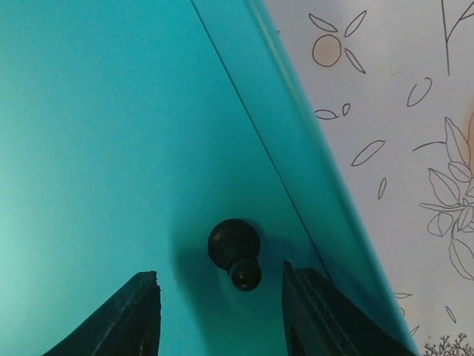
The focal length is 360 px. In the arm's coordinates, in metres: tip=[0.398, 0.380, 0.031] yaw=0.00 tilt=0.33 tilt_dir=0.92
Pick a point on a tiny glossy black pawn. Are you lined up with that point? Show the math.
Tiny glossy black pawn: pixel (234, 239)
Going straight down, the gripper lands at: (225, 279)
Gap right in the image ≈ 0.004 m
Gap up in the image ≈ 0.009 m
Image right, in the arm's axes = (cos(yaw), sin(yaw)) = (cos(0.00), sin(0.00)) = (1.000, 0.000)
Image up, in the arm's axes = (-sin(yaw), cos(yaw)) = (0.000, 1.000)
Move = gap right × image right + gap up × image up = 0.004 × (1.000, 0.000) + 0.009 × (0.000, 1.000) = (0.004, 0.009) m
Target = tip + move = (0.398, 0.380) + (0.004, 0.009) = (0.402, 0.389) m
Length of the move = √(0.004² + 0.009²) = 0.010 m
Lined up (within 0.02 m)? 0.010 < 0.02, so yes
